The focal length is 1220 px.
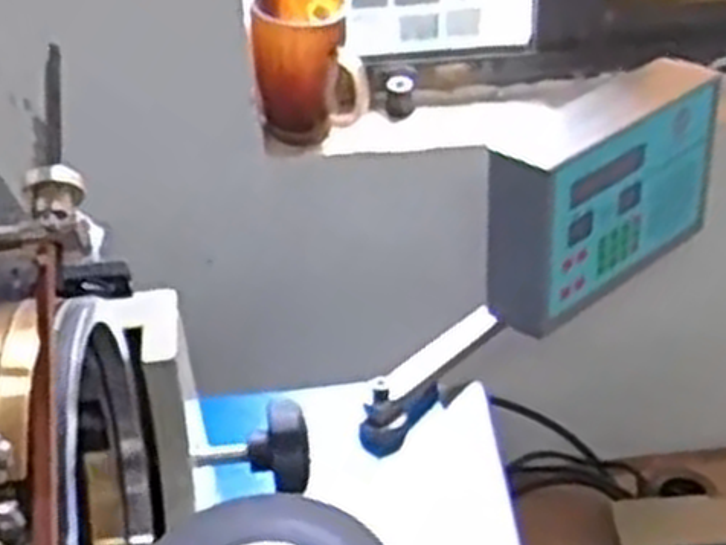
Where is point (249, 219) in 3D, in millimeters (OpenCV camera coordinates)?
(-94, -44, 1010)

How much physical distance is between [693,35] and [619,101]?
0.620 feet

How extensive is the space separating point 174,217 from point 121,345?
0.315 metres

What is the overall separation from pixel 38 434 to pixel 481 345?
52.2cm

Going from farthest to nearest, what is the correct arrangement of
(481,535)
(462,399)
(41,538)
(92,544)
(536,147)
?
(536,147)
(462,399)
(481,535)
(92,544)
(41,538)

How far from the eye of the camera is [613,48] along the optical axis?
1087 mm

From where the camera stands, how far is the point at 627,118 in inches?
36.43

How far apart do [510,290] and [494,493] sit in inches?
6.03

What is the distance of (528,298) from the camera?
3.001ft

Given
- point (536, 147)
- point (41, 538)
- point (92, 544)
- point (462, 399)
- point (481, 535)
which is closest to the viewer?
point (41, 538)

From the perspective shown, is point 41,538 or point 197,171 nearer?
point 41,538

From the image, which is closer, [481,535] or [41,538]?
[41,538]

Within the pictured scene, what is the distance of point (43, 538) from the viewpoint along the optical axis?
19.40 inches

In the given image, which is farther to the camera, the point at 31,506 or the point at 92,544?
the point at 92,544

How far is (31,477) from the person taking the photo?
50.6 cm

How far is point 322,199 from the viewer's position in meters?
1.000

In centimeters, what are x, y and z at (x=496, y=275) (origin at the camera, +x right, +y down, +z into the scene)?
(10.2, 0.2, 92.7)

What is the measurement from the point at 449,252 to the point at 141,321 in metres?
0.315

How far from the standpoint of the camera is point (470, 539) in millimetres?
863

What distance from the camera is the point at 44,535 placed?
0.493 m

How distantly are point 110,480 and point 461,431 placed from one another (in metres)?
0.330

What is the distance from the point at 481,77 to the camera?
1.092 metres

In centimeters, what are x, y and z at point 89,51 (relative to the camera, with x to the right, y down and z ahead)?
(-21.0, -16.9, 94.7)
